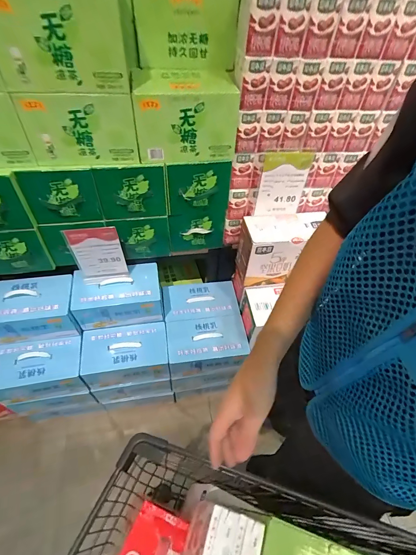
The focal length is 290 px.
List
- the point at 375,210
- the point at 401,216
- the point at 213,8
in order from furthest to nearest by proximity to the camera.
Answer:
the point at 213,8 > the point at 375,210 > the point at 401,216

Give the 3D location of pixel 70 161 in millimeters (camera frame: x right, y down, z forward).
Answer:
(-345, -287, 760)

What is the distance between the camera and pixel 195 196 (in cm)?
87.6

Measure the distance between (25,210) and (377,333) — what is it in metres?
0.850

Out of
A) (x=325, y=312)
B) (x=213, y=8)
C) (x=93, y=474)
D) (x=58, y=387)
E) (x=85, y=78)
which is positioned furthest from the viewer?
(x=93, y=474)

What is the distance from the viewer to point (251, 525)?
399mm

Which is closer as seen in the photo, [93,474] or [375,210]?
[375,210]

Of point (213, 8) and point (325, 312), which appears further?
point (213, 8)

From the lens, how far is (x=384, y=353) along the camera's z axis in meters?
0.281

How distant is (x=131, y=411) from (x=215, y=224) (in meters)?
0.885

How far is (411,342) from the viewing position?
0.253m

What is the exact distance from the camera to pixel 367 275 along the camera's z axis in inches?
11.46

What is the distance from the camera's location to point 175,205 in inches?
35.40

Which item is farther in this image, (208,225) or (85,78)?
(208,225)

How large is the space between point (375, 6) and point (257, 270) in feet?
2.194

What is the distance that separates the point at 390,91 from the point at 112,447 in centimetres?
151.6

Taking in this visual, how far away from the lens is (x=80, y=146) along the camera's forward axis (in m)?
0.739

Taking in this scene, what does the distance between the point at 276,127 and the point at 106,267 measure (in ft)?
2.143

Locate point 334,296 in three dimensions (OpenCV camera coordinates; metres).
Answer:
(0.147, 0.023, 0.341)

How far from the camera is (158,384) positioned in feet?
3.644

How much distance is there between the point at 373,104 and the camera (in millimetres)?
801

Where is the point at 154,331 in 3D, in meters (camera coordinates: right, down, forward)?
(-0.191, 0.199, 1.046)

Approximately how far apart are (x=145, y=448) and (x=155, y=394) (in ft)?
2.309
